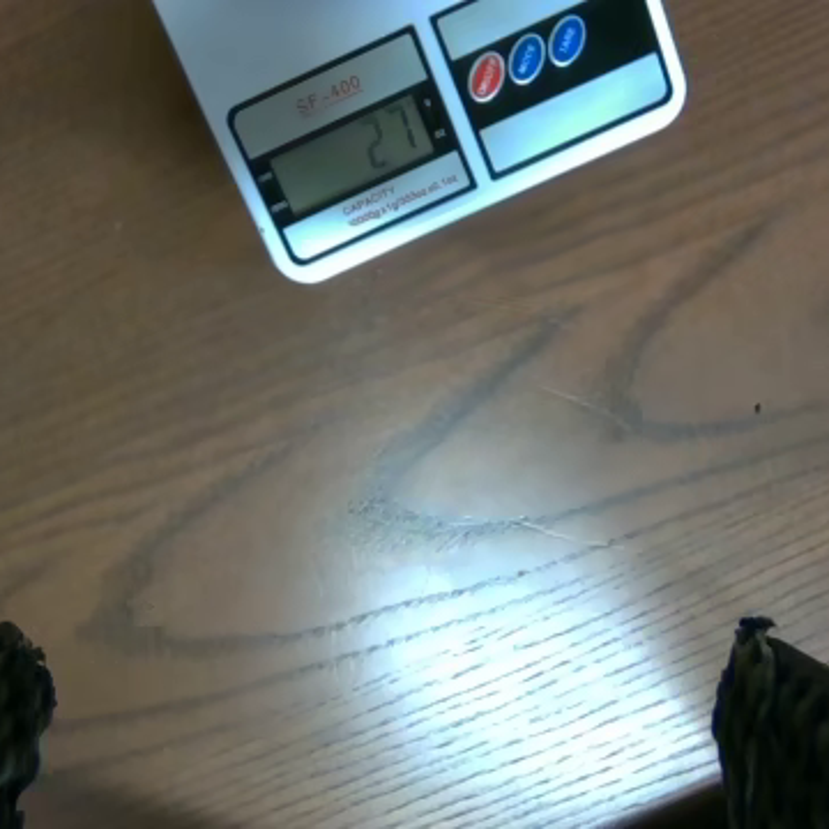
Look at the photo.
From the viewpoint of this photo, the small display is 24.8 centimetres away.
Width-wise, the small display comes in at 1.9 centimetres.
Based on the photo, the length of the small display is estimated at 5.1 centimetres.
